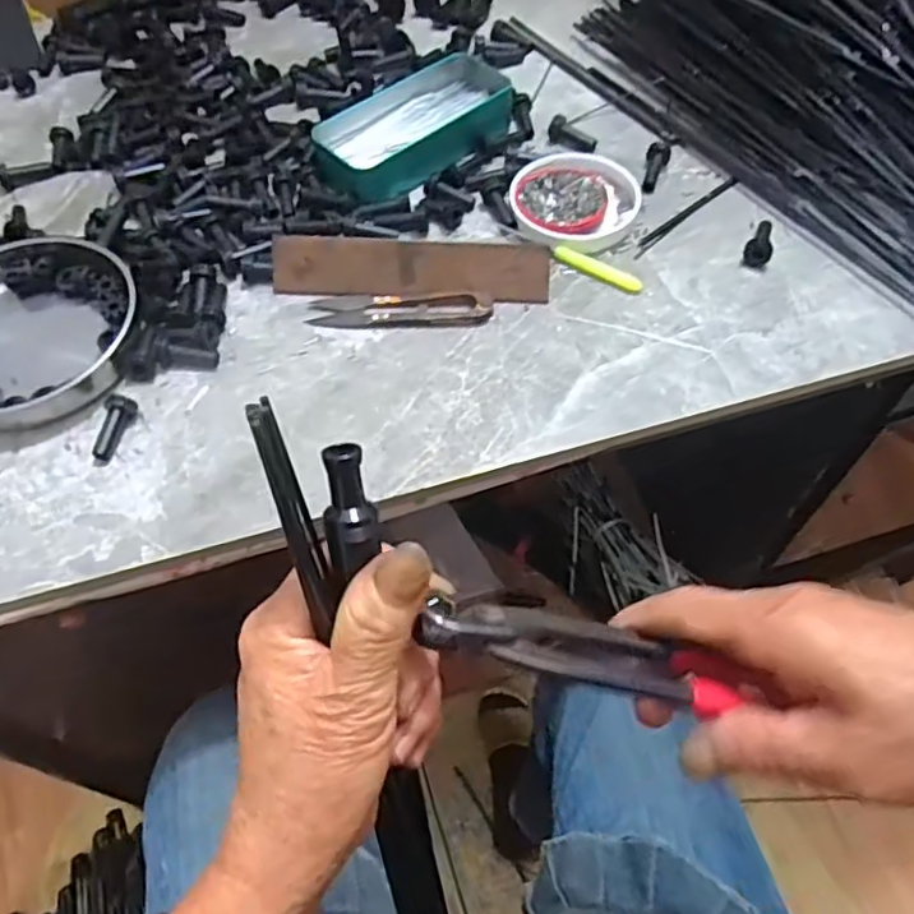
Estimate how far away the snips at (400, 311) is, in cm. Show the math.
Edges: (309, 319), (492, 314)
Physical size: about 11.8 cm
Size in the image = sqrt((492 - 309)^2 + (319 - 314)^2) = 183 px
Focal length: about 750 px
Depth = focal length * physical size / size in the image = 750 * 11.8 / 183 = 48.4 cm
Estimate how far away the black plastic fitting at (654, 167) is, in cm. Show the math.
Edges: (662, 140), (648, 194)
Physical size: about 4.0 cm
Size in the image = sqrt((662 - 648)^2 + (194 - 140)^2) = 56 px
Depth = focal length * physical size / size in the image = 750 * 4.0 / 56 = 53.6 cm
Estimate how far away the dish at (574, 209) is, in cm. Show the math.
Edges: (508, 202), (642, 202)
Physical size: about 9.4 cm
Size in the image = 642 - 508 = 134 px
Depth = focal length * physical size / size in the image = 750 * 9.4 / 134 = 52.6 cm
